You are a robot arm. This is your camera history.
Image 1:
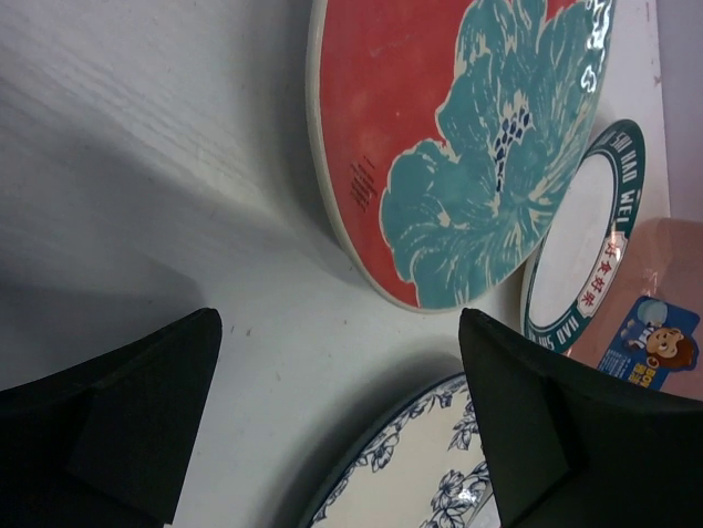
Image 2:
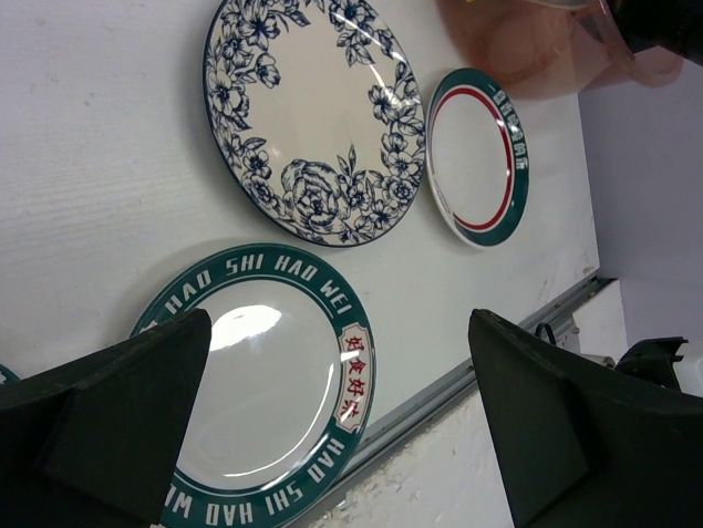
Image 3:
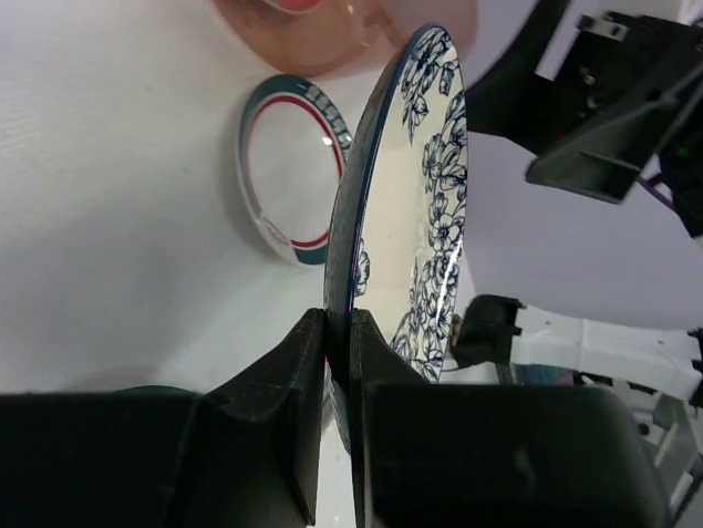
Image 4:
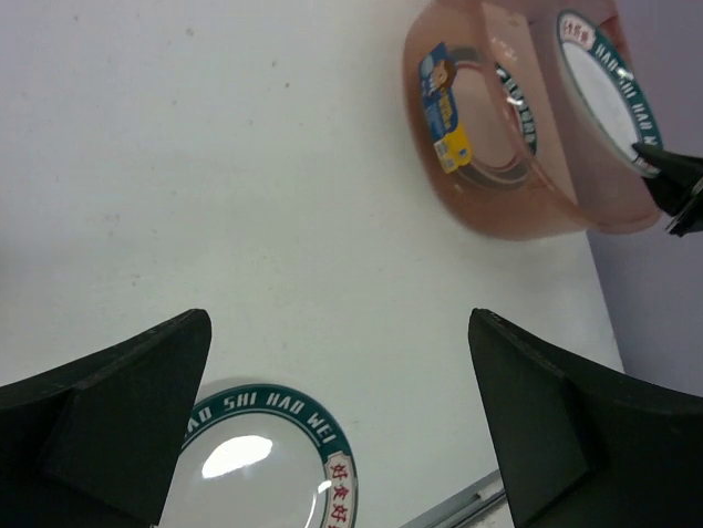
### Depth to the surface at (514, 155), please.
The depth is 44.7cm.

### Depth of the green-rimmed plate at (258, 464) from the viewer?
36.9cm from the camera.

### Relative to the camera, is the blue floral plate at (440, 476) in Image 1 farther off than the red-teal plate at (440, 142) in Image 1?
yes

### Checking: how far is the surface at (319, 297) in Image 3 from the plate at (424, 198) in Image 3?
Estimated: 26.3cm.

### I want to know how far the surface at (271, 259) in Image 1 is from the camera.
That's 16.3cm.

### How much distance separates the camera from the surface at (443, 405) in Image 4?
Roughly 49.6cm.

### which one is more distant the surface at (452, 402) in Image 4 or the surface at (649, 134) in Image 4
That's the surface at (649, 134) in Image 4.

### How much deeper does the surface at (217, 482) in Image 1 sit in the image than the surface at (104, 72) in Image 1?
Close to 6.8cm.

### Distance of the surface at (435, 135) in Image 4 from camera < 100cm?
yes

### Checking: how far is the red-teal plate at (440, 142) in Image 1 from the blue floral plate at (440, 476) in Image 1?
About 25.3cm, straight-line.

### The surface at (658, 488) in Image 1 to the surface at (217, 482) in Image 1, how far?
Roughly 16.7cm in a straight line.

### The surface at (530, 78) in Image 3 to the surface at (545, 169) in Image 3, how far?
Estimated: 10.4cm.

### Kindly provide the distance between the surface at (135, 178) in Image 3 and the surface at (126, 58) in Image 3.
I get 8.6cm.

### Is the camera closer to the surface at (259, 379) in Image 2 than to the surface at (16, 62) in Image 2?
no

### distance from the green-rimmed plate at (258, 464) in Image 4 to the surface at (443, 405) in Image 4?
Approximately 22.6cm.

